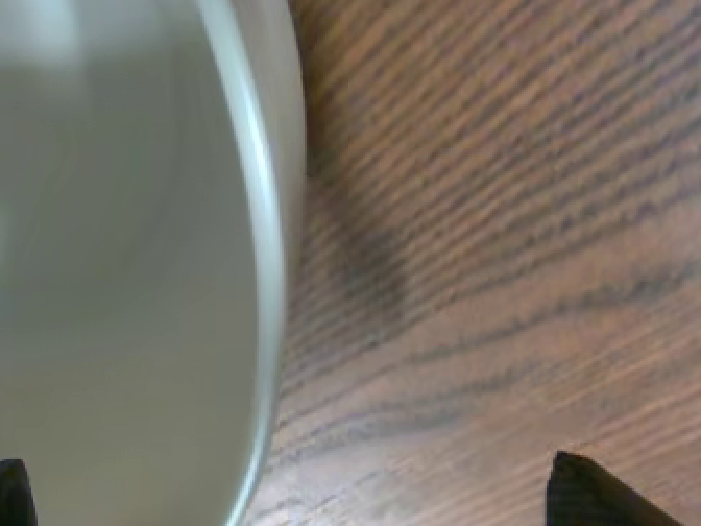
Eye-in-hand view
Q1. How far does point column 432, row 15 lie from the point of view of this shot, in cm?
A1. 10.8

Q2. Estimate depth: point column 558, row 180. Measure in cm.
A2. 11.7

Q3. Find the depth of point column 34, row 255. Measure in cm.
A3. 13.8

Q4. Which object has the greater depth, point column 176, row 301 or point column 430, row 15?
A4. point column 176, row 301

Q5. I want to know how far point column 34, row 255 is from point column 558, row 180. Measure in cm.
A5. 10.5

